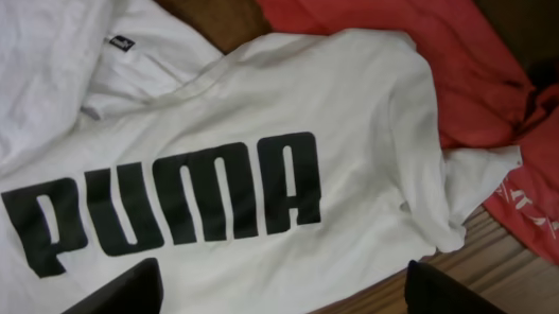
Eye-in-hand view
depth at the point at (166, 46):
11.8 inches
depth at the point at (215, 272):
12.6 inches
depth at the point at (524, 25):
11.6 inches
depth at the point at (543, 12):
11.5 inches
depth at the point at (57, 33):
11.3 inches
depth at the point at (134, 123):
11.6 inches
